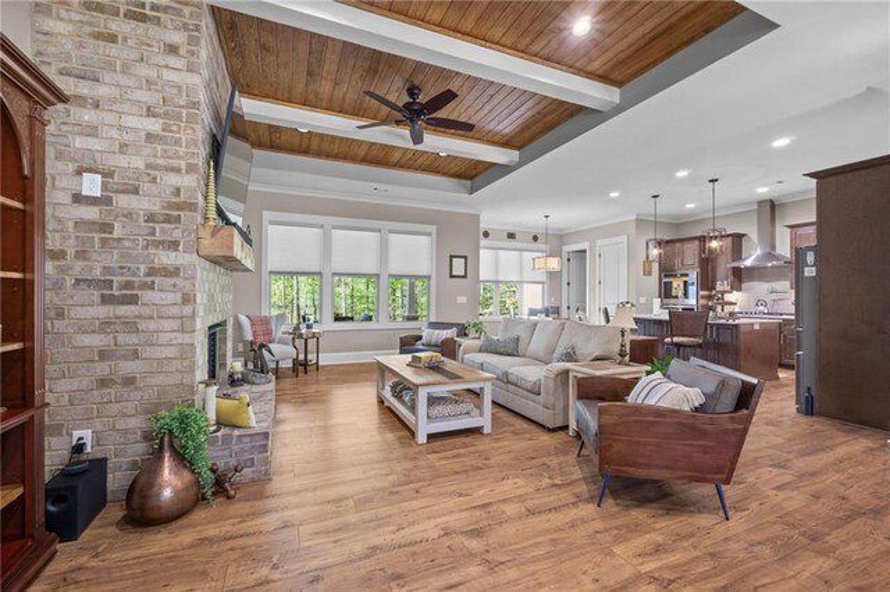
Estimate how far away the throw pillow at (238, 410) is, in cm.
258.0
